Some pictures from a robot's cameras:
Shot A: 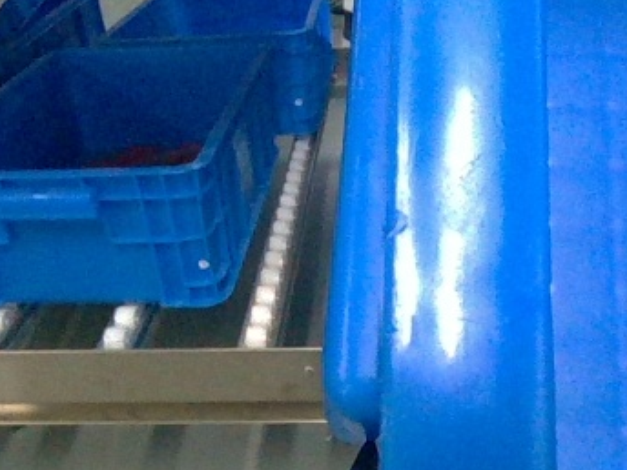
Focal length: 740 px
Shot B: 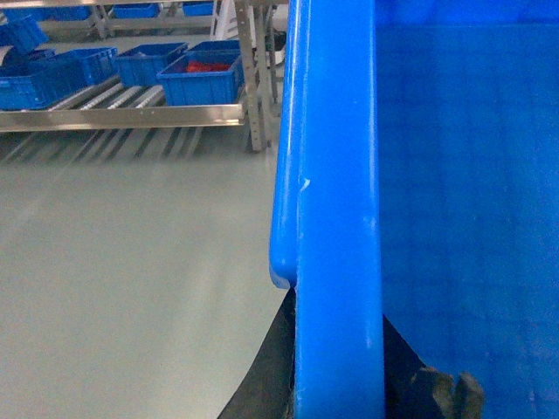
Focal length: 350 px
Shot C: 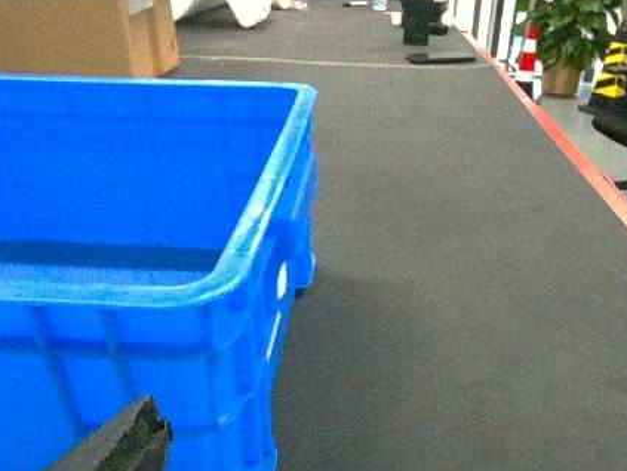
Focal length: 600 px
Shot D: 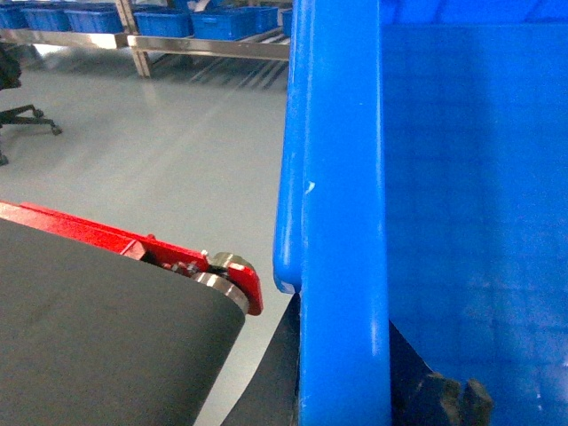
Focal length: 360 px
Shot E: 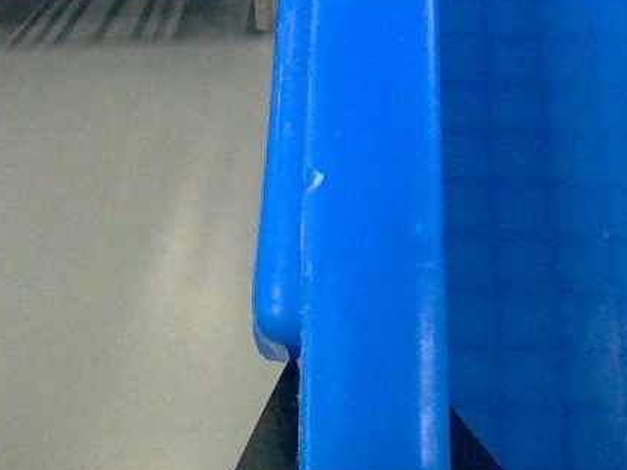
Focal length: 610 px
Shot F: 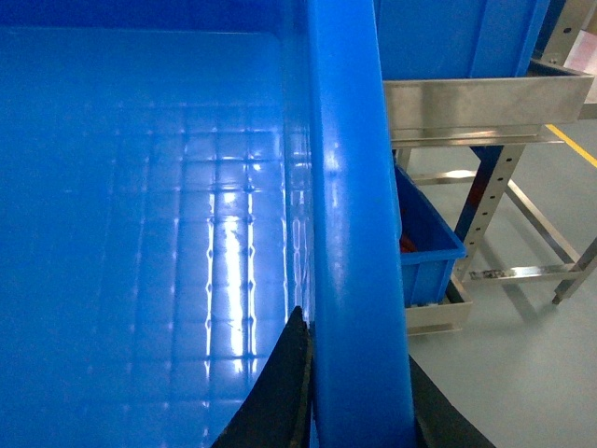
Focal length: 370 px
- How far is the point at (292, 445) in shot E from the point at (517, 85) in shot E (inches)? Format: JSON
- {"value_in": 8.2}
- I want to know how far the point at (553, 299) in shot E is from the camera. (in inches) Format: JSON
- {"value_in": 8.8}
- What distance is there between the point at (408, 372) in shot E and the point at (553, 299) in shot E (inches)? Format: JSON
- {"value_in": 7.1}
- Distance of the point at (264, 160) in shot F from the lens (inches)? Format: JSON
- {"value_in": 9.8}
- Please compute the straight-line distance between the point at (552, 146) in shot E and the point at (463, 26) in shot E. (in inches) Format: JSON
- {"value_in": 2.4}
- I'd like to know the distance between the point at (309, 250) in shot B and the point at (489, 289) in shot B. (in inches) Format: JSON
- {"value_in": 7.6}
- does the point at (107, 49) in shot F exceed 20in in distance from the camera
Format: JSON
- {"value": false}
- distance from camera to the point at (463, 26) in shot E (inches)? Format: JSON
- {"value_in": 9.8}
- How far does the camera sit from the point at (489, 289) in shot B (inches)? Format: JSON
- {"value_in": 8.3}
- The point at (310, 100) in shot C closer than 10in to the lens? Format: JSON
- {"value": false}
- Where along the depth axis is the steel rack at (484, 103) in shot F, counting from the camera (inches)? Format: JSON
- {"value_in": 21.6}
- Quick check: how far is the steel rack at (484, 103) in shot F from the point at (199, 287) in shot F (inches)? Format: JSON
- {"value_in": 20.2}
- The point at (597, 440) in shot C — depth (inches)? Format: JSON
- {"value_in": 14.5}
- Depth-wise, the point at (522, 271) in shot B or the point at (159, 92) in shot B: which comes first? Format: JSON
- {"value": "point at (522, 271) in shot B"}
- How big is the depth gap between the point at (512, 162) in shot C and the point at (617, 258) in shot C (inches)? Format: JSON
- {"value_in": 10.1}
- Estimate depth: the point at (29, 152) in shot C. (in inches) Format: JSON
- {"value_in": 21.4}
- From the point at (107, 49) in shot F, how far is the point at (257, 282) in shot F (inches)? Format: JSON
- {"value_in": 7.9}
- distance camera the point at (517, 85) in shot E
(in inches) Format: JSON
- {"value_in": 9.8}
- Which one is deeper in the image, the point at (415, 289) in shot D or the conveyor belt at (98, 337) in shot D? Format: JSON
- {"value": "conveyor belt at (98, 337) in shot D"}
